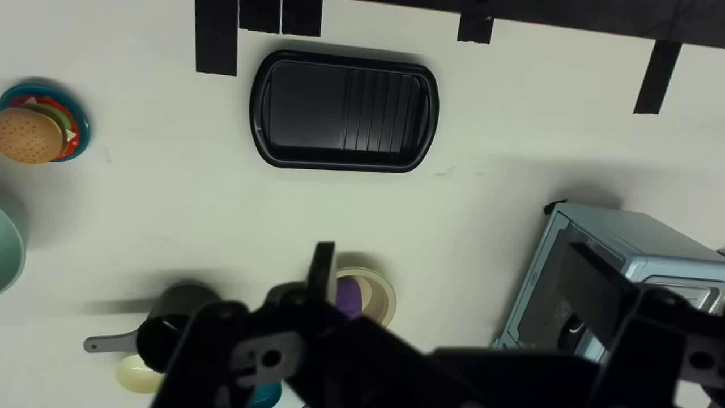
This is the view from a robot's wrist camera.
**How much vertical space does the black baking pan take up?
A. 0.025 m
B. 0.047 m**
A

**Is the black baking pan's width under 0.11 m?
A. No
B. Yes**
A

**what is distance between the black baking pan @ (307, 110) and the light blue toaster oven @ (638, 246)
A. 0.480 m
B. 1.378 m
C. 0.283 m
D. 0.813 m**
A

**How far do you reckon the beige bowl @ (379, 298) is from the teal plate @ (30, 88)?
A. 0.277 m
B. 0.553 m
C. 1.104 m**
B

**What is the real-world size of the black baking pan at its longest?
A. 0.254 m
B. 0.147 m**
A

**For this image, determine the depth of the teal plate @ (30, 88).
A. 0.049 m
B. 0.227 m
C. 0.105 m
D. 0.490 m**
D

